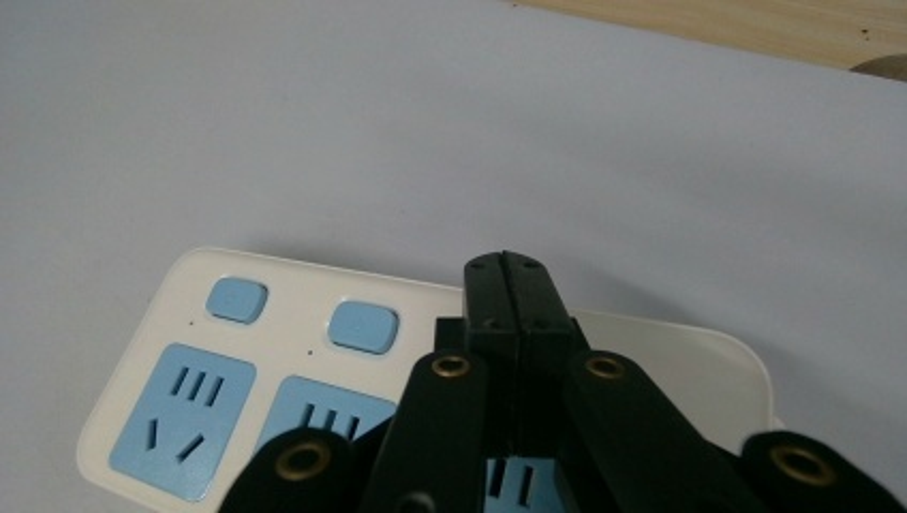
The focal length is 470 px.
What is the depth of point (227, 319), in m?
0.131
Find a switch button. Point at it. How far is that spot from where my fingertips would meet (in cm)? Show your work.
Where the fingertips would meet: at (489, 283), depth ≈ 11.2 cm
Switch button: at (362, 325), depth ≈ 11.8 cm
Ahead = object depth - fingertip depth = 11.8 - 11.2 = 0.6 cm
Right of the fingertips ≈ -3.2 cm
Down from the fingertips ≈ 1.1 cm
Distance = √(ahead² + right² + down²) = √(0.6² + (-3.2)² + 1.1²) = 3.4 cm
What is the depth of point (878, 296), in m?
0.116
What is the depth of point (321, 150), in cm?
19.0
